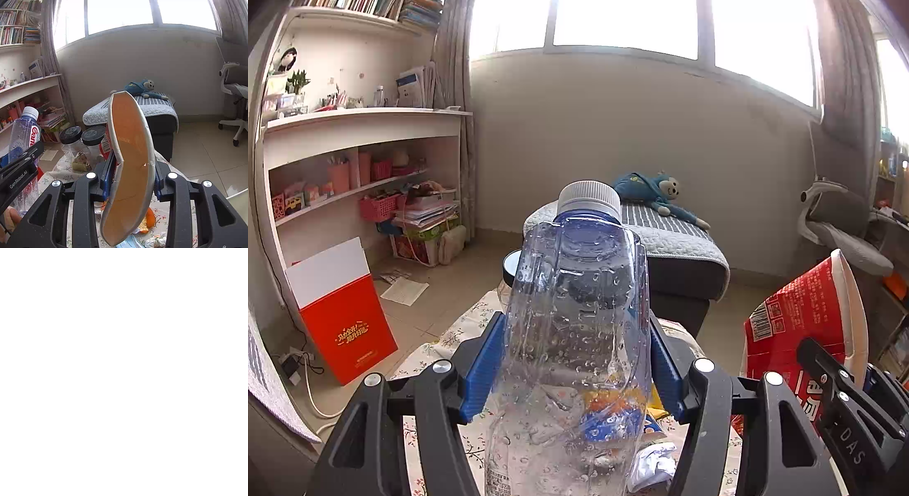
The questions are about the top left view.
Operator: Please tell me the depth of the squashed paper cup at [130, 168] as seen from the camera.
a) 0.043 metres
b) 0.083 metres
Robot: b
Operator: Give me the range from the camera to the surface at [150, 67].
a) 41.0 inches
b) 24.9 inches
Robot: a
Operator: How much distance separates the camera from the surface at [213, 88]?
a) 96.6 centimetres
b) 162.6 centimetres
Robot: a
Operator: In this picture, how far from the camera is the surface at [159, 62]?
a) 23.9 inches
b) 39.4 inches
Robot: b
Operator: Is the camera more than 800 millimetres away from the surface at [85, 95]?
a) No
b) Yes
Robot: b
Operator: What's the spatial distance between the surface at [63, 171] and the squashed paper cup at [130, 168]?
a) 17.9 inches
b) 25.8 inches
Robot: a
